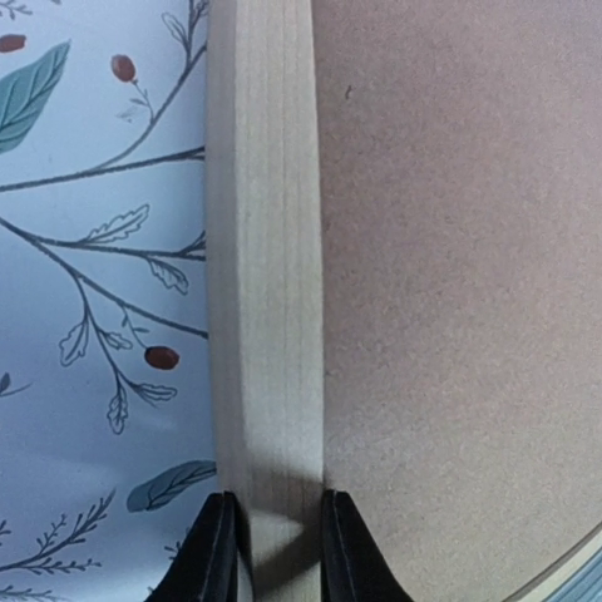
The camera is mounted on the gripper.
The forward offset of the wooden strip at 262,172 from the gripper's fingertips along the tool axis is 2.1 cm.
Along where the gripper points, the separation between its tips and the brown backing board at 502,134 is 6.7 cm.
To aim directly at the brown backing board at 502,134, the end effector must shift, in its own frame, up.
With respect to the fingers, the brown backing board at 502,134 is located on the right.
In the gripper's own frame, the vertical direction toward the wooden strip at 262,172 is up.
